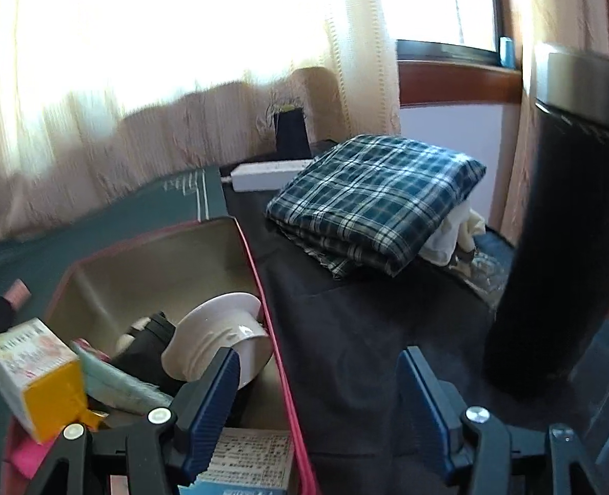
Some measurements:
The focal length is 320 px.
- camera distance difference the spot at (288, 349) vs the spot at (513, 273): 70mm
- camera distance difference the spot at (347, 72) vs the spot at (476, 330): 287mm
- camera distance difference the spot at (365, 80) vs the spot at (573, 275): 376mm
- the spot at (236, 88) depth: 528mm
